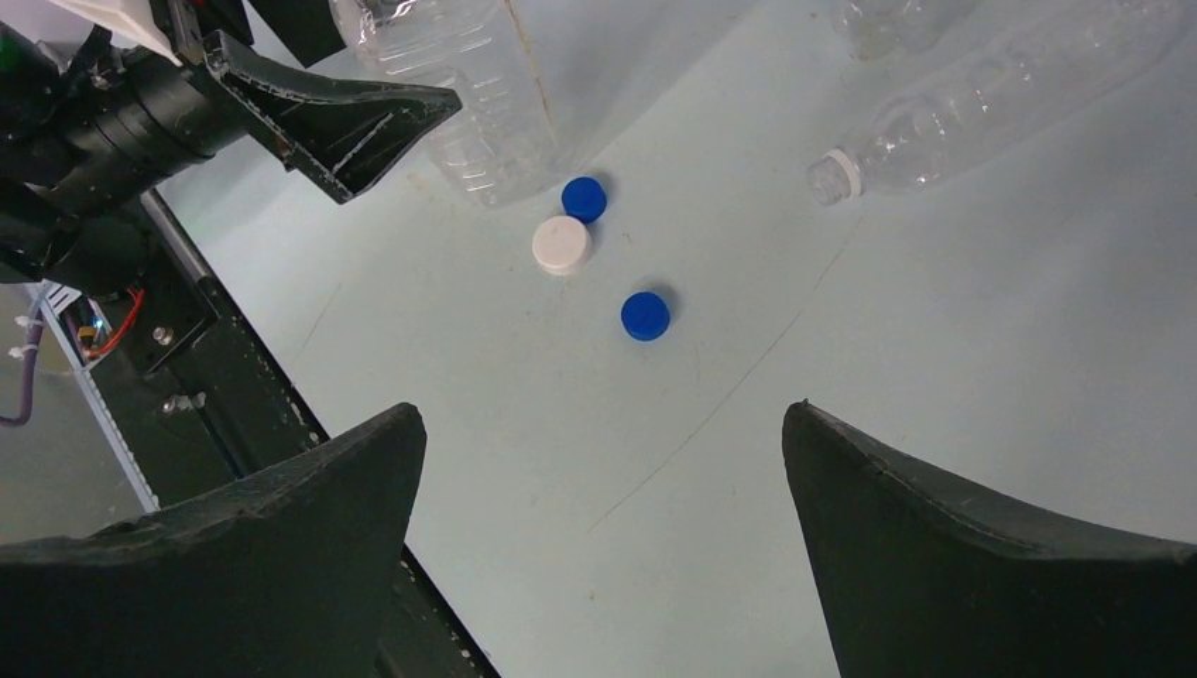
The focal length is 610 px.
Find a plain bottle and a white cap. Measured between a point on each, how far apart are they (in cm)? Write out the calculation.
Plain bottle: at (1045, 69), depth ≈ 38.4 cm
White cap: at (562, 243), depth ≈ 41.1 cm
Offset across the image ≈ 32.8 cm
Depth offset = 41.1 - 38.4 = 2.7 cm
Straight-line distance = sqrt(offset across the image^2 + depth offset^2) = sqrt(32.8^2 + 2.7^2) = 32.9 cm
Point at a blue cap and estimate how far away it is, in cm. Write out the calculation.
Position in the image: (645, 311)
Opposite edges: (628, 299), (663, 334)
Size in pixels = sqrt((663 - 628)^2 + (334 - 299)^2) = 49 px
Physical size ≈ 3.2 cm
Distance = focal length * physical size / size in pixels = 610 * 3.2 / 49 = 39.8 cm
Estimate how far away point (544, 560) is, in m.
0.367
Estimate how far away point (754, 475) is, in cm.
35.6
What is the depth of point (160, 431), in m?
0.442
